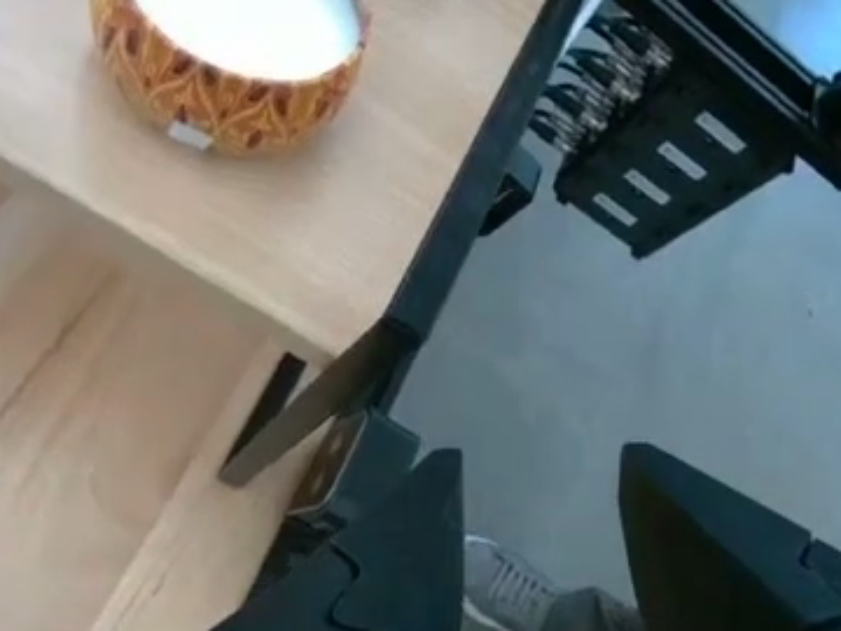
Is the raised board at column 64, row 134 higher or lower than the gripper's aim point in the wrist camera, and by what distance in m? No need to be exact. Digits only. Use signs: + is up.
+0.04
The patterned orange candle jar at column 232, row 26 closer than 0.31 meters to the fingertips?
yes
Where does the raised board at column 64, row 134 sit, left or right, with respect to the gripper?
left
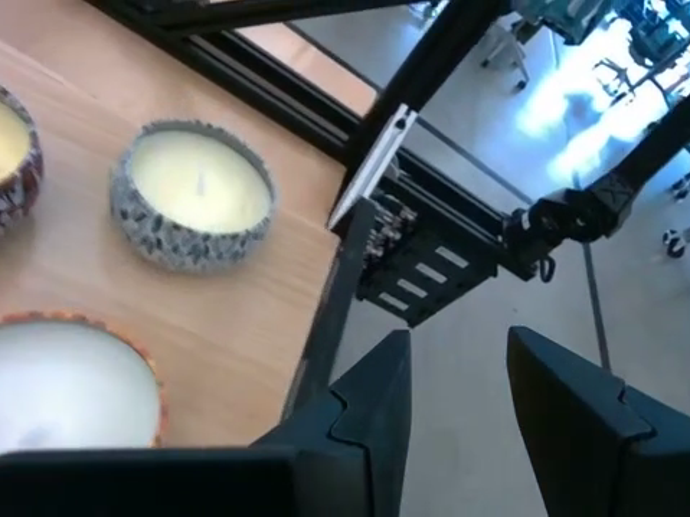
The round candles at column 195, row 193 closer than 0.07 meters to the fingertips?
no
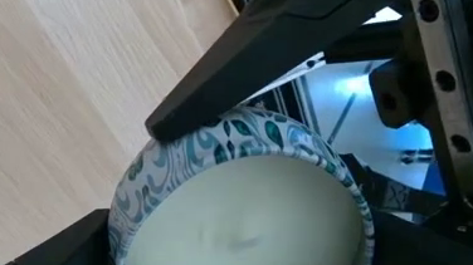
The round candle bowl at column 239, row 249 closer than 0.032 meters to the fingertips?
yes
